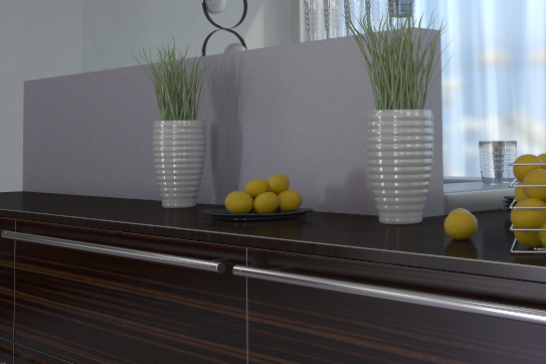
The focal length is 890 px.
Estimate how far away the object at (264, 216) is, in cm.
214.2
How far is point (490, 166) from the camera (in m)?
2.415
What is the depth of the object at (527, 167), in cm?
151.2
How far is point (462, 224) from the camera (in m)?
1.569
